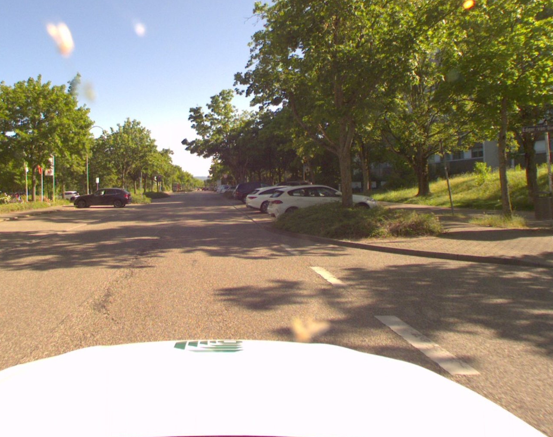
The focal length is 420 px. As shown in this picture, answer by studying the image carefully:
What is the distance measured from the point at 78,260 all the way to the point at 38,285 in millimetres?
2370

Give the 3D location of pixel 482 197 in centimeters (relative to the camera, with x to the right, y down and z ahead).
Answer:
(1086, -126, 2523)

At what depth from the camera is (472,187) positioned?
2883 centimetres

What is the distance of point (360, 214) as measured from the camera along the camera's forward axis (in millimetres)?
13252

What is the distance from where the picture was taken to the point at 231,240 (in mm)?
12167

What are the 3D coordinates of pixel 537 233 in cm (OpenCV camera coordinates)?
(643, 31, 1214)

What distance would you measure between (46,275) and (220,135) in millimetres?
46101

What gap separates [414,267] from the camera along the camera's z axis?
27.9 ft

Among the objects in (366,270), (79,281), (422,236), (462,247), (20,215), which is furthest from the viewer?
(20,215)

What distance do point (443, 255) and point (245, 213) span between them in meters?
14.7

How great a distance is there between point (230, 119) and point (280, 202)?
32.6 m

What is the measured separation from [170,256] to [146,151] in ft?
171

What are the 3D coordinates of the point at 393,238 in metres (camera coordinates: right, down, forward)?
(2.89, 0.48, 11.70)

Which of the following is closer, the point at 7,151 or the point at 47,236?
the point at 47,236

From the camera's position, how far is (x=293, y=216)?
46.0ft

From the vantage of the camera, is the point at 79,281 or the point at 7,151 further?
the point at 7,151

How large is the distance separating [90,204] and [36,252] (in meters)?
22.1

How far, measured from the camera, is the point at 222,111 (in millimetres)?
51001

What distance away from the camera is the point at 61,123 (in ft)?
79.0

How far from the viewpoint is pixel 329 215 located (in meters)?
12.9

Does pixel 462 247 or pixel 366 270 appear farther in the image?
pixel 462 247

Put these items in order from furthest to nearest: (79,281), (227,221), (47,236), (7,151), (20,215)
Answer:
(7,151)
(20,215)
(227,221)
(47,236)
(79,281)

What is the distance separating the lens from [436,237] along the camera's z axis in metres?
11.9
